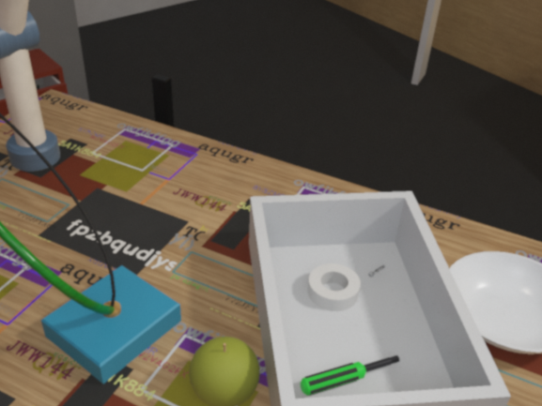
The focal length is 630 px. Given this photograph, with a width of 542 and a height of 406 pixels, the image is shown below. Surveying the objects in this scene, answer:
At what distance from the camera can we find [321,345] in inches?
26.46

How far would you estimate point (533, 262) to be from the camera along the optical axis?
2.447 feet

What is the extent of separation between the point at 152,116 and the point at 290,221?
209.0 centimetres

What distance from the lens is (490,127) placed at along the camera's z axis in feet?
9.20

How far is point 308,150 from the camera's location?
259.2cm

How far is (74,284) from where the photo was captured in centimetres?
73.1

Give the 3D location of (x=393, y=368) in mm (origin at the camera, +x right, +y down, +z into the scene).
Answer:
(127, 172, 653)

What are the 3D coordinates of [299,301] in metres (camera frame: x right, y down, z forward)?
(0.032, 0.114, 0.722)

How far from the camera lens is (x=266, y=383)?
2.076 ft

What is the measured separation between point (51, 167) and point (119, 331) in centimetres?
18.6

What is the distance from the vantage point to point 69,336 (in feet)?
2.07

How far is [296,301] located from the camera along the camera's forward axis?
0.72 metres

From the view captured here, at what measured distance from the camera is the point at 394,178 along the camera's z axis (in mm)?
2458

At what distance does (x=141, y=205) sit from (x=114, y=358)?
281mm

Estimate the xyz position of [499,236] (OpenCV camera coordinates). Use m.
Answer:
(0.302, 0.045, 0.836)
